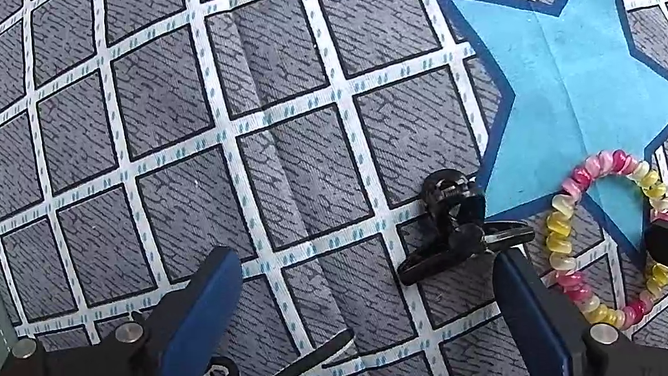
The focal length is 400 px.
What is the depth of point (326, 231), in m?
0.12
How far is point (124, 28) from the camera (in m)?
0.12
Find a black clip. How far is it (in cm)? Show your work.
Position in the image: (453, 199)
Opposite edges: (435, 171), (468, 259)
Span in pixels = sqrt((468 - 435)^2 + (259 - 171)^2) = 94 px
Real span ≈ 3.0 cm
Distance = focal length * real span / span in pixels = 400 * 3.0 / 94 = 12.8 cm
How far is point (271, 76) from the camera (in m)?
0.12
